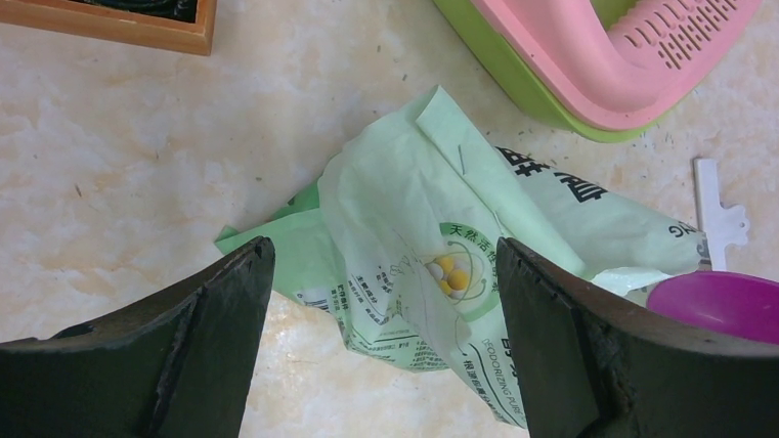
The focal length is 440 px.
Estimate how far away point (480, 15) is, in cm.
31.7
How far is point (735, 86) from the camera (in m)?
0.48
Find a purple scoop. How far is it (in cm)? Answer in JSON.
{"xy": [748, 307], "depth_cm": 21.4}
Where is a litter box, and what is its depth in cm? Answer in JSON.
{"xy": [531, 0], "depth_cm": 28.4}
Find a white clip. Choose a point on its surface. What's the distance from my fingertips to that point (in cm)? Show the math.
Where the fingertips would meet: pixel (383, 249), depth ≈ 14.9 cm
White clip: pixel (725, 223), depth ≈ 46.5 cm
Ahead = object depth - fingertip depth = 46.5 - 14.9 = 31.6 cm
Right of the fingertips ≈ 36.3 cm
Down from the fingertips ≈ 1.4 cm
Straight-line distance = √(ahead² + right² + down²) = √(31.6² + 36.3² + 1.4²) = 48.1 cm
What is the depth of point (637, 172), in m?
0.45
